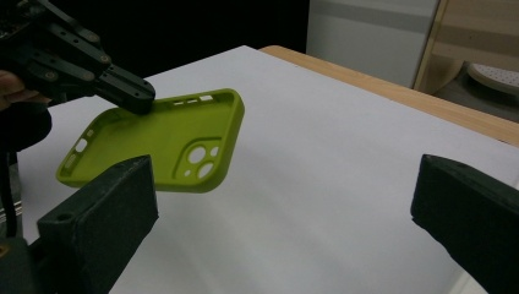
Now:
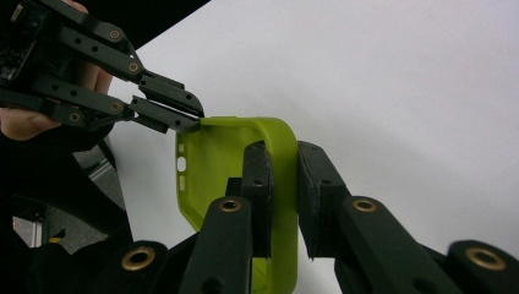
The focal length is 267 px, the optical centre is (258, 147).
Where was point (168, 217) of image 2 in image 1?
hidden
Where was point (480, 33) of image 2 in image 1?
[357, 132]
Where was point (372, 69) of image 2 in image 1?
[287, 145]
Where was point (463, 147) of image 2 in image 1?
[347, 206]
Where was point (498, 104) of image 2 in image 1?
[368, 178]
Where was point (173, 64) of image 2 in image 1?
hidden
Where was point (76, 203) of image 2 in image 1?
out of view
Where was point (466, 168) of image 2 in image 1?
[349, 220]
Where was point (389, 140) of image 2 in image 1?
[297, 198]
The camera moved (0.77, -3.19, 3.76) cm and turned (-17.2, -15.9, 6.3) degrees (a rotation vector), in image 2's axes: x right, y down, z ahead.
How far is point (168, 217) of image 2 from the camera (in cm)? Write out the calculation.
Same point in image 1: hidden, so can't triangulate
Estimated depth ≈ 26.2 cm
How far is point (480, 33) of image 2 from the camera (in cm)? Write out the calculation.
Same point in image 1: (357, 132)
Lens distortion: small
With the camera's turn undone = (357, 132) rotated by (17.2, 15.9, -6.3) degrees = (459, 18)
Disparity in x = 459 − 480 = -21 px
Pixels from centre = 459 − 258 = 201 px
Depth = (focal length × move right − pixels from centre × move ahead) ÷ disparity = (267 × 0.77 − 201 × 3.76) ÷ (-21) = (205.59 − 755.76) ÷ (-21) = -550.17 ÷ (-21) = 26.2 cm
